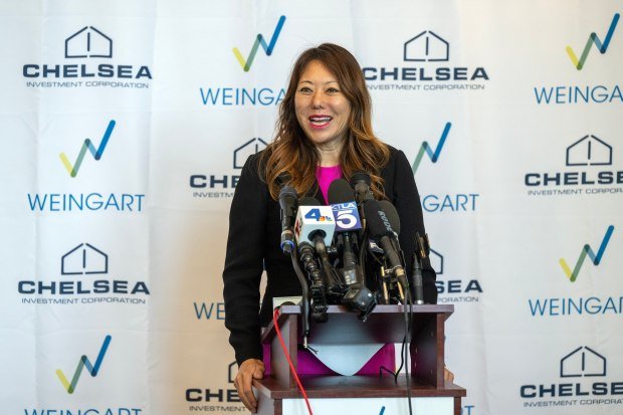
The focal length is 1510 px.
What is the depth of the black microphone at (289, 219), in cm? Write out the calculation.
Edge pixels: (288, 185), (288, 254)
Physical size across the line of sight ~ 12.8 cm
Size in pixels = 254 - 185 = 69 px
Distance = focal length * physical size / size in pixels = 1510 * 12.8 / 69 = 280.1 cm
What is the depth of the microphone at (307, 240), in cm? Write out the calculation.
Edge pixels: (315, 199), (311, 316)
Physical size across the line of sight ~ 21.0 cm
Size in pixels = sqrt((315 - 311)**2 + (316 - 199)**2) = 117 px
Distance = focal length * physical size / size in pixels = 1510 * 21.0 / 117 = 271.0 cm
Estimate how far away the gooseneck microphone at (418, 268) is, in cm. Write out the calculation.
Edge pixels: (424, 234), (417, 304)
Physical size across the line of sight ~ 13.2 cm
Size in pixels = sqrt((424 - 417)**2 + (304 - 234)**2) = 70 px
Distance = focal length * physical size / size in pixels = 1510 * 13.2 / 70 = 284.7 cm
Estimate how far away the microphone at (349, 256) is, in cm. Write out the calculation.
Edge pixels: (356, 176), (363, 320)
Physical size across the line of sight ~ 26.2 cm
Size in pixels = sqrt((363 - 356)**2 + (320 - 176)**2) = 144 px
Distance = focal length * physical size / size in pixels = 1510 * 26.2 / 144 = 274.7 cm
